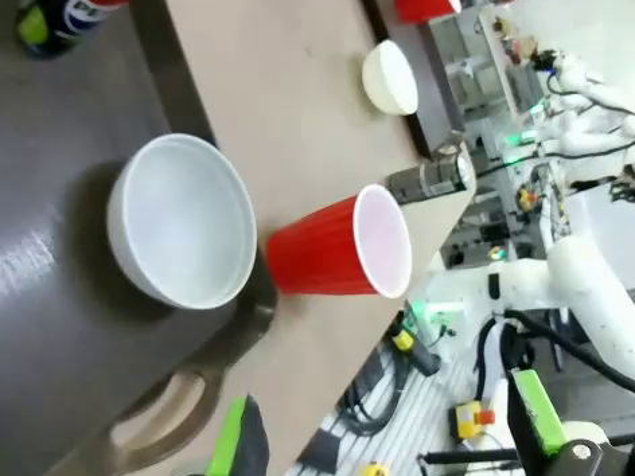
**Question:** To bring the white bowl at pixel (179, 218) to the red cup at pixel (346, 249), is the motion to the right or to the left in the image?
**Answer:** Right.

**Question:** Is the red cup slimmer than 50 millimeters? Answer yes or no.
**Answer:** No.

